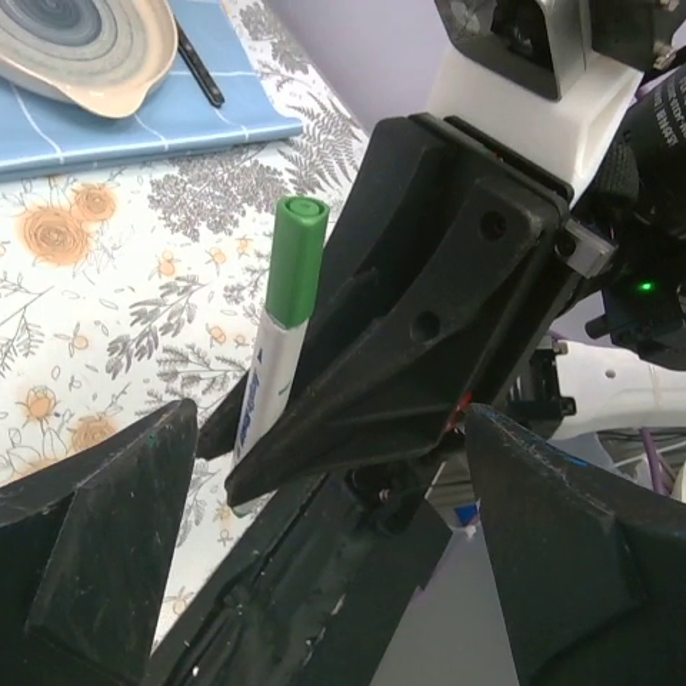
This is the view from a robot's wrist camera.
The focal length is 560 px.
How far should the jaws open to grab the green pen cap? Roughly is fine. 11mm
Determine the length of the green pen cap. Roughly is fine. 33mm
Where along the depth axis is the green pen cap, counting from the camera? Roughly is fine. 125mm
